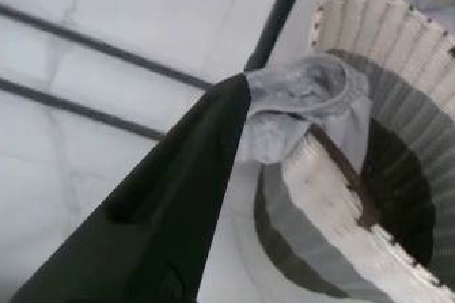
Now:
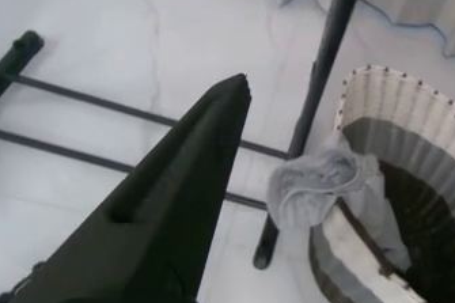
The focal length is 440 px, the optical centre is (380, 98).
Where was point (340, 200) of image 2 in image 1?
[314, 127]
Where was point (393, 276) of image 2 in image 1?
[375, 227]
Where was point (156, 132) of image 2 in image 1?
[68, 52]
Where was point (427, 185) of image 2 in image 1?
[397, 139]
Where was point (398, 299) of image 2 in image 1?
[376, 258]
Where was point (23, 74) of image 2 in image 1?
out of view
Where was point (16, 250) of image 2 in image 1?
out of view
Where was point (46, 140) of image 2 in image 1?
out of view
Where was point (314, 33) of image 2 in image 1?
out of view
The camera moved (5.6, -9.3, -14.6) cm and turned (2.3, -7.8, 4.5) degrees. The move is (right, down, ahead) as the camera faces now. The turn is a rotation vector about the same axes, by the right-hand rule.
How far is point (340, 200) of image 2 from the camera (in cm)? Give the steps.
In image 1: (314, 127)
Lens distortion: small
Without the rotation = (314, 127) rotated by (-2.3, 7.8, -4.5) degrees = (377, 147)
Parallax in y = 147 - 200 = -53 px
Pixels from centre = 147 - 98 = 49 px
Depth = (focal length × move down - pixels from centre × move ahead) / parallax = (440 × (-9.3) - 49 × (-14.6)) / (-53) = (-4092 - (-715.4)) / (-53) = -3376.6 / (-53) = 63.7 cm
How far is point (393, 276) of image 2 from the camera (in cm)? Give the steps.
In image 1: (375, 227)
Lens distortion: small
Without the rotation = (375, 227) rotated by (-2.3, 7.8, -4.5) degrees = (447, 245)
Parallax in x = 447 - 393 = 54 px
Pixels from centre = 447 - 380 = 67 px
Depth = (focal length × move right - pixels from centre × move ahead) / parallax = (440 × 5.6 - 67 × (-14.6)) / 54 = (2464 - (-978.2)) / 54 = 3442.2 / 54 = 63.7 cm
